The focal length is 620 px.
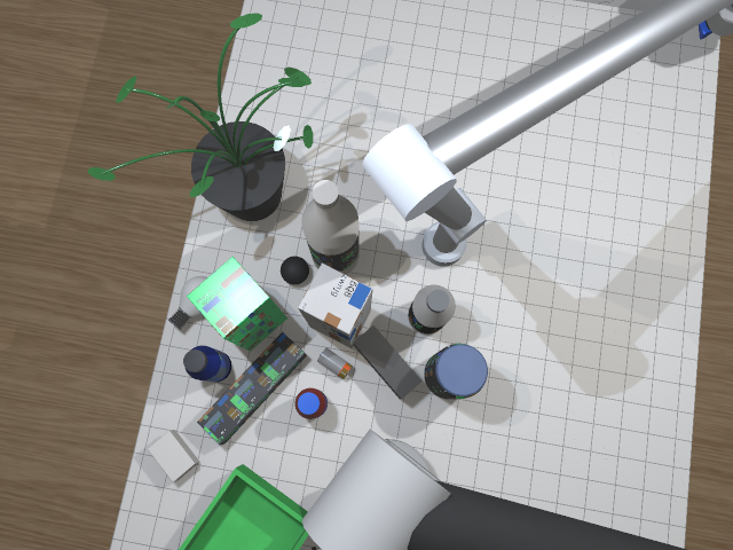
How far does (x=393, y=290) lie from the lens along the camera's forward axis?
998 mm

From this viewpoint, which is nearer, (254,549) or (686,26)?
(686,26)

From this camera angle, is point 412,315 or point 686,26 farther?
point 412,315

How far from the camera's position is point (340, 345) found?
3.212 feet

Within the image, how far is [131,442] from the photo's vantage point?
1623mm

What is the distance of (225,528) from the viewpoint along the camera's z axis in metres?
0.920

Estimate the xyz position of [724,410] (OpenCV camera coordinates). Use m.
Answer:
(0.942, 0.357, 1.655)

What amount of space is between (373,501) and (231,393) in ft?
1.373

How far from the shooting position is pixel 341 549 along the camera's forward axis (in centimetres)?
55.4

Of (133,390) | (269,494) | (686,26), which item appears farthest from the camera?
(133,390)

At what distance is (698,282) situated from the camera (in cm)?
100.5

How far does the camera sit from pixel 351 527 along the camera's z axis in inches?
22.00

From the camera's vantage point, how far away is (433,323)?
87.6 cm

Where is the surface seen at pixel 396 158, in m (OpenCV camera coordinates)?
(0.023, -0.089, 0.475)

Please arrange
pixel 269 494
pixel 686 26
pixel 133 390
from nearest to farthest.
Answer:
pixel 686 26 → pixel 269 494 → pixel 133 390

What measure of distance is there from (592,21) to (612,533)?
0.864 metres

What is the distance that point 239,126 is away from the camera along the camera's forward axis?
91.9 centimetres

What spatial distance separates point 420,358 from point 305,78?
1.488 feet

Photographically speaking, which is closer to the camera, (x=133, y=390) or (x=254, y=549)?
(x=254, y=549)

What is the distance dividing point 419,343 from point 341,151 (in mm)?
344

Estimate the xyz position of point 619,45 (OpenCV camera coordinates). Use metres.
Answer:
(0.230, -0.209, 0.571)

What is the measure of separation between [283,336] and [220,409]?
0.464ft

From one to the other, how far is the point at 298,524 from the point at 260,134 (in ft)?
1.898
